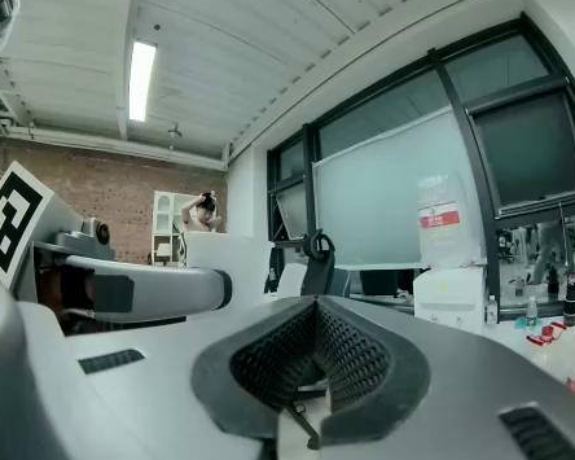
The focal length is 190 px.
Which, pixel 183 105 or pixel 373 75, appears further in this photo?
pixel 183 105

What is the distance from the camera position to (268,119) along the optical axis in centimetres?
238.5

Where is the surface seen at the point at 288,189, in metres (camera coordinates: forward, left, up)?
(2.790, -0.001, 0.576)

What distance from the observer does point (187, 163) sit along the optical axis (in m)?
3.170

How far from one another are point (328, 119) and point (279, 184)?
113.5 cm

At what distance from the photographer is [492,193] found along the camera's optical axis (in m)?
0.829

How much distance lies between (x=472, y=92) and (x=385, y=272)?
1885 millimetres

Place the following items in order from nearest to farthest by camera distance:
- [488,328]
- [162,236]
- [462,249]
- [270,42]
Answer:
[462,249] < [488,328] < [270,42] < [162,236]

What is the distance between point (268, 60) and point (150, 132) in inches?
90.36

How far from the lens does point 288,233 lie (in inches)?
112.28

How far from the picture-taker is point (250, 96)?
7.031 feet

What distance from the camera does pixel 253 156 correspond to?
2.933 m

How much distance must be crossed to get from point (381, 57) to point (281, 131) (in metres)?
1.603

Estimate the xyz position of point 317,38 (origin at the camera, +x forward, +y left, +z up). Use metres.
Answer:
(1.300, -0.208, 1.764)

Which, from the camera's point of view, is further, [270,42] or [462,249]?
[270,42]

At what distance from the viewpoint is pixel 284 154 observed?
2.939 meters

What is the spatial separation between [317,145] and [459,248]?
2056 mm

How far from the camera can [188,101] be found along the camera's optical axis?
2.127 metres

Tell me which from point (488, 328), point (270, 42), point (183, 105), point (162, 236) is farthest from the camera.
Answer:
point (162, 236)

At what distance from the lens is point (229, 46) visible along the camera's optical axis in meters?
1.395

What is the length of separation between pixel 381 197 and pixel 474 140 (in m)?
0.894

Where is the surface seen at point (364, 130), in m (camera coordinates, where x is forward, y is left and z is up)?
(1.758, -0.781, 1.036)

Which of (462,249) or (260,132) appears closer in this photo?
(462,249)
